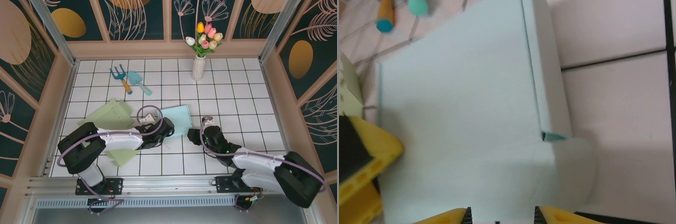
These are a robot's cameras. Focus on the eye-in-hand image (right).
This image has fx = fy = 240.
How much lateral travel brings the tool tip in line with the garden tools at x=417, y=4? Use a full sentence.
Lining my fingers up with the garden tools at x=417, y=4 takes a sideways move of 0.107 m left.
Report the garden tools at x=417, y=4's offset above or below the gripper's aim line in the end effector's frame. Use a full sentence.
The end-effector-frame vertical offset from the gripper line to the garden tools at x=417, y=4 comes out to 0.084 m up.
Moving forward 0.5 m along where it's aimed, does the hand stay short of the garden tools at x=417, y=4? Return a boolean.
False
